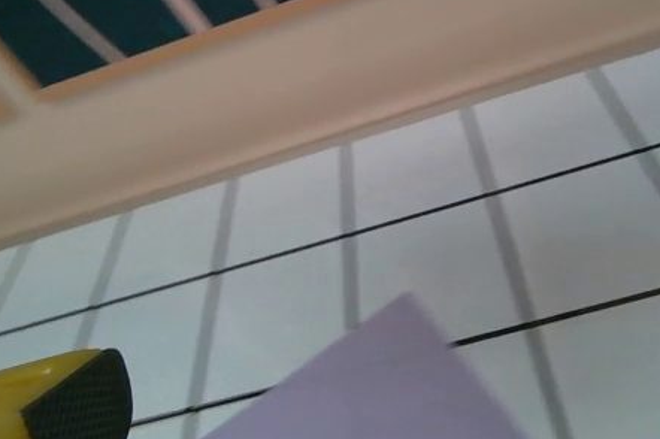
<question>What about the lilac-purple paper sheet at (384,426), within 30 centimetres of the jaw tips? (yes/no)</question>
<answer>Yes.</answer>
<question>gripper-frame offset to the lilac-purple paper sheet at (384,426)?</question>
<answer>Left by 1.0 centimetres / down by 18.3 centimetres / forward by 14.0 centimetres.</answer>
